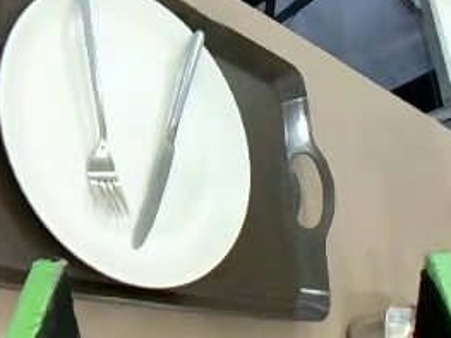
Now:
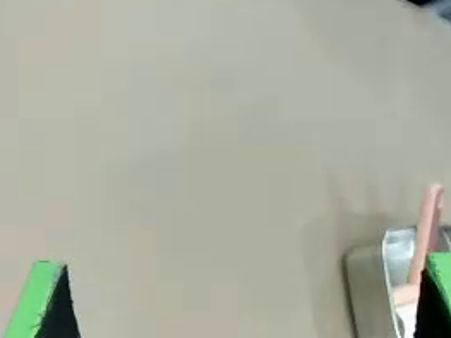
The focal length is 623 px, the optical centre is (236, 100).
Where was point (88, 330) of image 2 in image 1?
out of view
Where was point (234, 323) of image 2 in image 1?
out of view
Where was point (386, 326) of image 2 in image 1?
out of view
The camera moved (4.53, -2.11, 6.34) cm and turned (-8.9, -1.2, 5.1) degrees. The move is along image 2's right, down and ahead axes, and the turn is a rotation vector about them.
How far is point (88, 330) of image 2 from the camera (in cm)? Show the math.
Same point in image 1: out of view, so can't triangulate
Depth: about 38.8 cm
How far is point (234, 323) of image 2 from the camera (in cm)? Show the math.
Same point in image 1: out of view, so can't triangulate
Depth: about 47.9 cm
